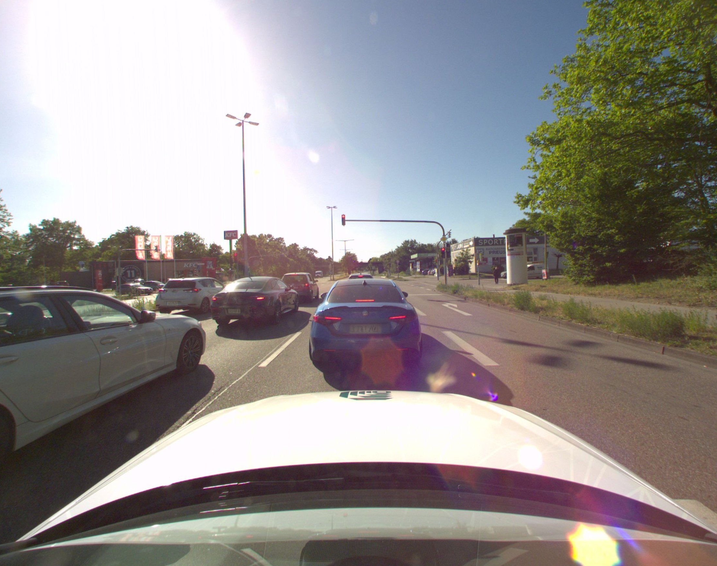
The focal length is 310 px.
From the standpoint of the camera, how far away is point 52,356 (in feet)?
9.20

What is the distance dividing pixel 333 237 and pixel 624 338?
57059 mm

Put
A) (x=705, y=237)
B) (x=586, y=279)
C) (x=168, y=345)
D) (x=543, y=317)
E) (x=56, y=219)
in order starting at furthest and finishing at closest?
(x=56, y=219), (x=586, y=279), (x=705, y=237), (x=543, y=317), (x=168, y=345)

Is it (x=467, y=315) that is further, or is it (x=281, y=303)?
(x=467, y=315)

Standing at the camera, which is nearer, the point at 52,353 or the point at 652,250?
the point at 52,353

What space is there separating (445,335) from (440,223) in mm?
18659

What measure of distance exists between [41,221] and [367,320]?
107579 mm

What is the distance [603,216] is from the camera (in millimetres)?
12780

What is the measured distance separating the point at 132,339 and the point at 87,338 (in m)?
0.55

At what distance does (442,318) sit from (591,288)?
8.74 metres

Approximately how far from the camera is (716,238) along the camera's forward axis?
32.6 feet

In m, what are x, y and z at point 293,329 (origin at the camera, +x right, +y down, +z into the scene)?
(-1.75, 1.22, 8.57)

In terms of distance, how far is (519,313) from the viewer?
11.1 meters

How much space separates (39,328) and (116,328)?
1269mm

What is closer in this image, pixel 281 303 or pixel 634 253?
pixel 281 303

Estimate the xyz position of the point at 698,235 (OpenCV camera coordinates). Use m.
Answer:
(11.34, -1.59, 10.37)

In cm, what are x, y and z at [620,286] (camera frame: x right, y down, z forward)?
(1112, 12, 1329)

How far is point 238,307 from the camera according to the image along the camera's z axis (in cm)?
871

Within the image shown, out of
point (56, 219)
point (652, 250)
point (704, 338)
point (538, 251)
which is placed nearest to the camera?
point (704, 338)

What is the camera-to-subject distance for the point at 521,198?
24646mm

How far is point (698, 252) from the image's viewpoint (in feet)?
34.1

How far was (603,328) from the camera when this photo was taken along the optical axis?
745cm

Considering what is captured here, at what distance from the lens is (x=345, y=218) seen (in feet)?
80.5
